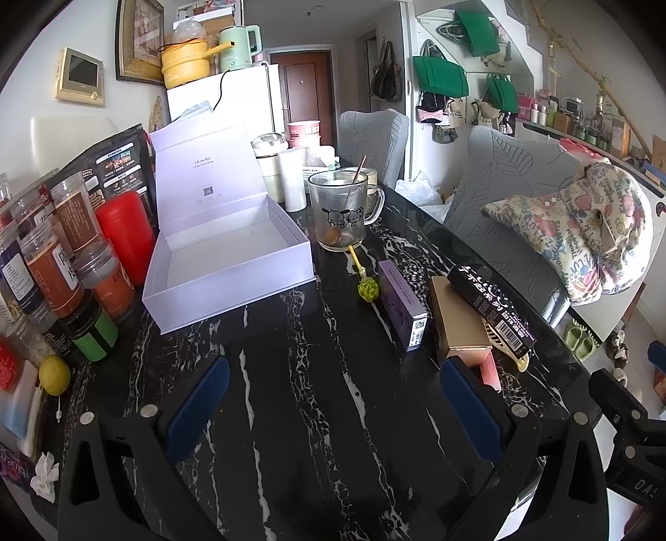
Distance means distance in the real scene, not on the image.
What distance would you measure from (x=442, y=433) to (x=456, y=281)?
5.86 inches

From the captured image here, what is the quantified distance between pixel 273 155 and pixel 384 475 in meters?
0.561

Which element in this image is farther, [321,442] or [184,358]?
[184,358]

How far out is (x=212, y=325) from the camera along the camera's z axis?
0.937 feet

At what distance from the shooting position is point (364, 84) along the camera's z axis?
8.102ft

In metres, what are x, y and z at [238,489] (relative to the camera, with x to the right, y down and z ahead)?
(-0.074, 0.165, 0.143)

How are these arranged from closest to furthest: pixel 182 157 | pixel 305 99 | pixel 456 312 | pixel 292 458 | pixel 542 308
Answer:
1. pixel 292 458
2. pixel 456 312
3. pixel 542 308
4. pixel 182 157
5. pixel 305 99

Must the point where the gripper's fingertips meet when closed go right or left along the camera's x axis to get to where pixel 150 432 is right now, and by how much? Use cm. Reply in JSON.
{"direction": "left", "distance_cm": 5.2}

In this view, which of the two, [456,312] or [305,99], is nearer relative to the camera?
[456,312]

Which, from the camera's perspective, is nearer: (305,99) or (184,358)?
(184,358)

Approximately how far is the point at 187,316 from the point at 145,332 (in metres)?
0.080

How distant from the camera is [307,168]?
564 millimetres

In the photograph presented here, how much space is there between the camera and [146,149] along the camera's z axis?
363 millimetres

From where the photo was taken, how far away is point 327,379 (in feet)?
0.741

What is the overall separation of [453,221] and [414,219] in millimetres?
203

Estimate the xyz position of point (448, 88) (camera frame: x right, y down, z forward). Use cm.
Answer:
(86.8, -144.0, 134.0)

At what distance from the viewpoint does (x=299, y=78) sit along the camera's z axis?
2893 millimetres

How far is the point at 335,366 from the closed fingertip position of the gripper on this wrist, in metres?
0.116

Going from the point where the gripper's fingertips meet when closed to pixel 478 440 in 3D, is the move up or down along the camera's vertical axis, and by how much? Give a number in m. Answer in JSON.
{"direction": "down", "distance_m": 0.019}

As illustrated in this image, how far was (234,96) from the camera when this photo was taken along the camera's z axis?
820mm

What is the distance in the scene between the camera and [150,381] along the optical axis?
21.9 cm

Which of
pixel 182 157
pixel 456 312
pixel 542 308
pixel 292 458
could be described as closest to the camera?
pixel 292 458

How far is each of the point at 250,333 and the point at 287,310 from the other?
53 mm

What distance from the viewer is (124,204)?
0.953 feet

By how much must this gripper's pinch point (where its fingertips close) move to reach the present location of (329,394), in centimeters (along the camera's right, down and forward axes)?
(-0.2, 6.6, 8.3)

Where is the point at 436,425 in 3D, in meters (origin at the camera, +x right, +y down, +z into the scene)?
(0.088, 0.122, 0.179)

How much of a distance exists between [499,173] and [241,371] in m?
0.634
